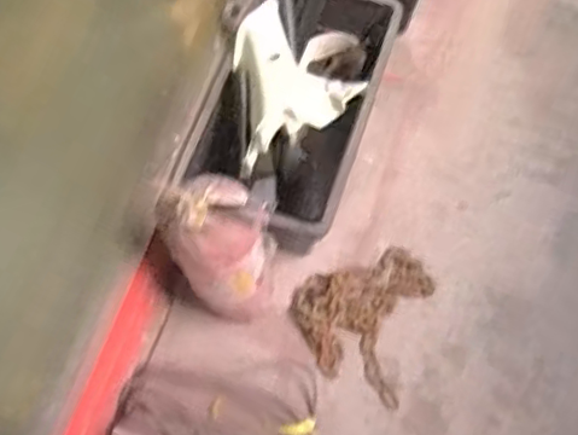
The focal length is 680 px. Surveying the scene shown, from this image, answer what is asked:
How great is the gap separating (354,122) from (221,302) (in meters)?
0.429

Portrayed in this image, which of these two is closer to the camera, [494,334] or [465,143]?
[494,334]

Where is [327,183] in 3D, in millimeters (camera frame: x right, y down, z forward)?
(74, -67, 1307)

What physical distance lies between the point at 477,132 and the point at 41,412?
3.461 feet

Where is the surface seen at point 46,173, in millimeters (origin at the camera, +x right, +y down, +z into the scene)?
(-420, -76, 1163)

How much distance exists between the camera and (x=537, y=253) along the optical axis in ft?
4.595

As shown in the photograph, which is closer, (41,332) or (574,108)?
(41,332)

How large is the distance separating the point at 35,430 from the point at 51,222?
33.8 centimetres

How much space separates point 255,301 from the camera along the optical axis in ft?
4.342

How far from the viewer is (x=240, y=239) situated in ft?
3.330

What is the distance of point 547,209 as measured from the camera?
142.8 cm

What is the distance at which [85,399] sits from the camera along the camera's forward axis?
113.6 centimetres

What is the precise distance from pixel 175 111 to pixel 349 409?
2.128ft

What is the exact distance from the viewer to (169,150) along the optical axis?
1263 mm

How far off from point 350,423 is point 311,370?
0.120 metres

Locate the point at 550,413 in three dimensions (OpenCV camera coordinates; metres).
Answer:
(0.491, 0.368, 1.297)

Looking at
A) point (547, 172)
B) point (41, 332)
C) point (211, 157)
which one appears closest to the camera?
point (41, 332)

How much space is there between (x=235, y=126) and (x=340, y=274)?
37.2 cm

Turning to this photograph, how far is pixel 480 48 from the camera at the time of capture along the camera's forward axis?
1.602 meters

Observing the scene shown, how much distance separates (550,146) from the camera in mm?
1487

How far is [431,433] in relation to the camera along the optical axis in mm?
1288

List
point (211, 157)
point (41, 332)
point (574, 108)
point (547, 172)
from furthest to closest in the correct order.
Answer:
1. point (574, 108)
2. point (547, 172)
3. point (211, 157)
4. point (41, 332)

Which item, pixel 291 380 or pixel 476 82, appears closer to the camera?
pixel 291 380
